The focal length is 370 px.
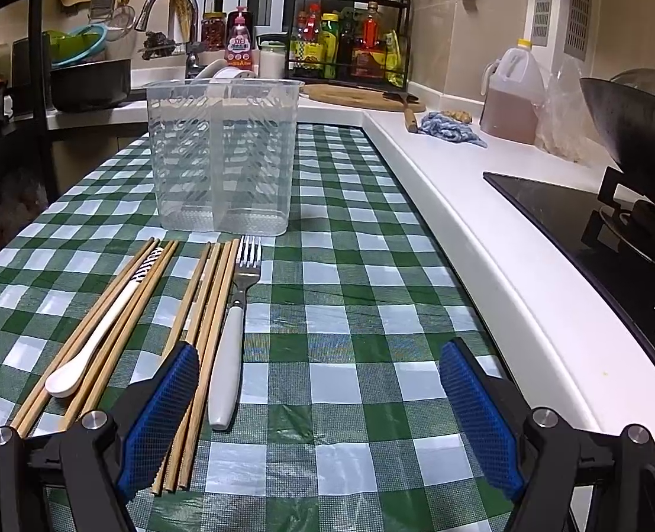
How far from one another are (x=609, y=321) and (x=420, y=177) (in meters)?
0.268

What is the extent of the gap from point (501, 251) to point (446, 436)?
0.517ft

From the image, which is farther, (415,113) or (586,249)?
(415,113)

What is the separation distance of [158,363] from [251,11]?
4.671ft

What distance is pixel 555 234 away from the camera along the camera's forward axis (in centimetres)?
30.8

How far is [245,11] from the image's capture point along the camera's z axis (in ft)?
3.394

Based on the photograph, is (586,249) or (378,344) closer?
(378,344)

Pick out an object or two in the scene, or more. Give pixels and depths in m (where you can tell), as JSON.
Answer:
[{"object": "spice rack", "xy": [354, 31], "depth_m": 1.058}, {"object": "clear two-compartment plastic holder", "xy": [224, 155]}, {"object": "white spoon", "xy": [94, 339], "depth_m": 0.218}, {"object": "white counter", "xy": [467, 232], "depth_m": 0.298}, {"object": "white-handled fork", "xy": [233, 327], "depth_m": 0.250}, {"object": "blue cloth", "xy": [452, 129], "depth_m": 0.606}]

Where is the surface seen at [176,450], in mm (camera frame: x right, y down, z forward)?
(-81, 101, 166)

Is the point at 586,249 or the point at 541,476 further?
the point at 586,249

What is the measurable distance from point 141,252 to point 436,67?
91.8cm

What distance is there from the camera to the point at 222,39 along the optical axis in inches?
44.03

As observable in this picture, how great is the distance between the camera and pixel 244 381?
0.218 meters

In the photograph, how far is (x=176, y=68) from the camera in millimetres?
1131

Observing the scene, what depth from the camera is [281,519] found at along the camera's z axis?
147mm

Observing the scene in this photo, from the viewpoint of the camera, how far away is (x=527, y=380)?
196mm

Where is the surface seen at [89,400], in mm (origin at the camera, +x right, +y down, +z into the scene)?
(-144, 84, 177)

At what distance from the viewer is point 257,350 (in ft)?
0.794
